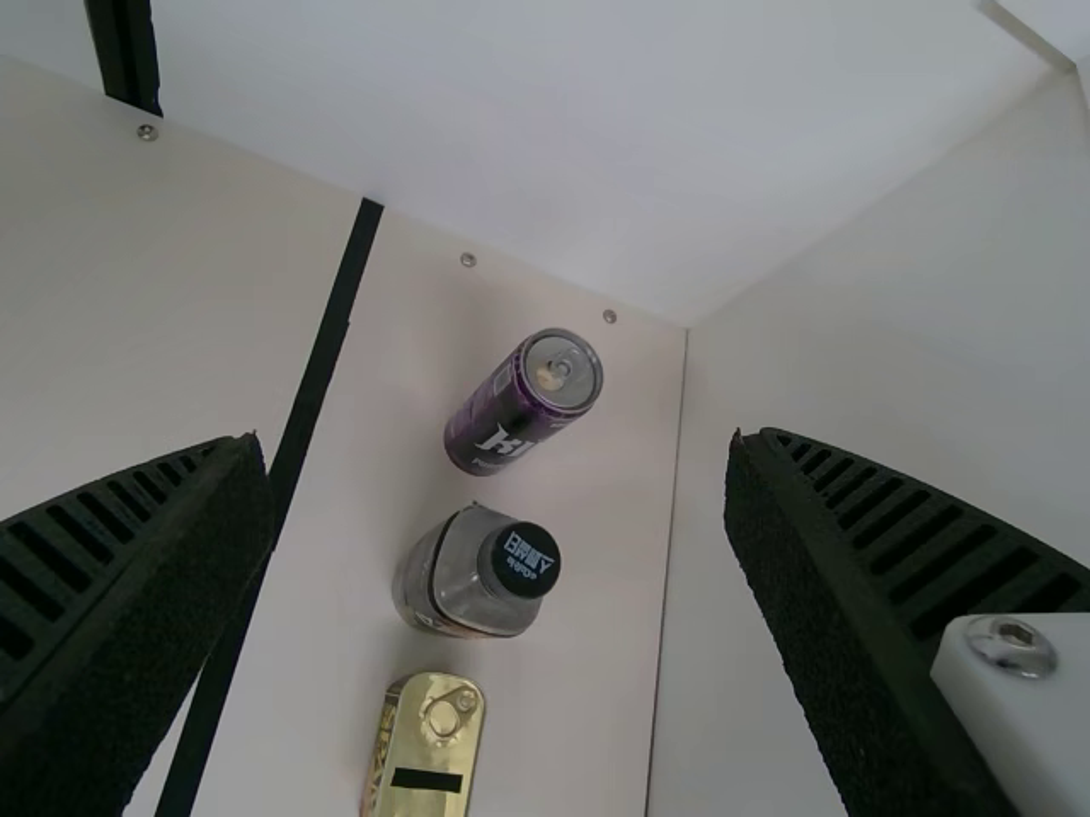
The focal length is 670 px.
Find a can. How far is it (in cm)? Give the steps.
Pixel: (520, 405)
Opposite edges: (491, 375), (552, 434)
Size in the image = √((552 − 491)² + (434 − 375)²) = 85 px
Real size ≈ 5.3 cm
Distance = focal length × real size / size in the image = 670 × 5.3 / 85 = 41.8 cm
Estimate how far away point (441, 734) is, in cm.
40.0
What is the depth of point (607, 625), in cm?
51.9
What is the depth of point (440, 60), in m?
0.426
